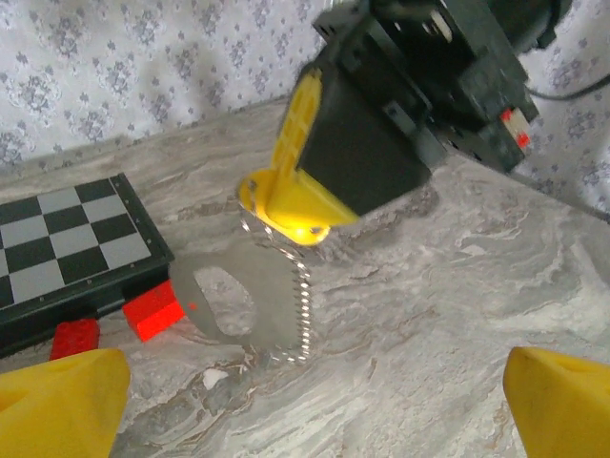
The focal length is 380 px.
[request] Does aligning the hand with the tag involve moving right? Answer yes or no.
[reply] No.
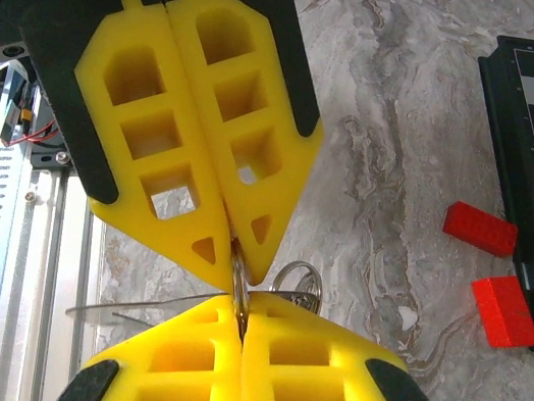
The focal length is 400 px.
[request] Does aligning the hand with the pale translucent strip at (138, 307) involve moving right? Answer yes or no.
[reply] No.
